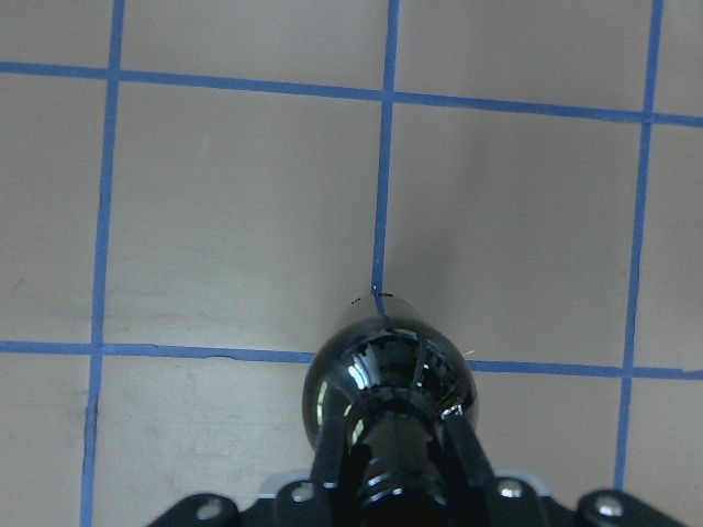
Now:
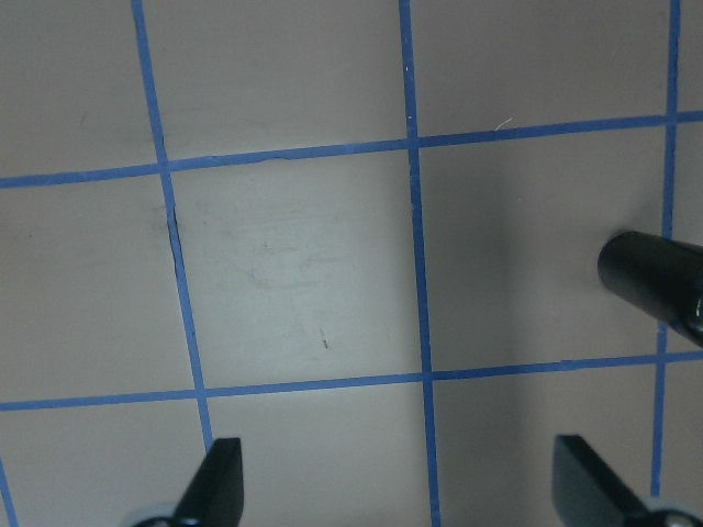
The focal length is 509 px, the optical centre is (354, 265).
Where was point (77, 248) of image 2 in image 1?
out of view
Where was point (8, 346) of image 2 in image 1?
out of view
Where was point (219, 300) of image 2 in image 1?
[127, 505]
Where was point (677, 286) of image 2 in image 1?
out of view
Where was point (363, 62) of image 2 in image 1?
[331, 273]
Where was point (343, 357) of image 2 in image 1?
out of view
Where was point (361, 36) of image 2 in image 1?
[333, 249]
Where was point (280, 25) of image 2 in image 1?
[252, 226]
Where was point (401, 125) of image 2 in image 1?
hidden
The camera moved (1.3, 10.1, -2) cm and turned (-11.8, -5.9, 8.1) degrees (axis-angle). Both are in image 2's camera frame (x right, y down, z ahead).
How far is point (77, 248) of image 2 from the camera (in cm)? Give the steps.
Same point in image 1: out of view, so can't triangulate
Estimated depth ~ 50.9 cm
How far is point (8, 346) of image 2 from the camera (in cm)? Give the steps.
Same point in image 1: out of view, so can't triangulate
Estimated depth ~ 53.3 cm
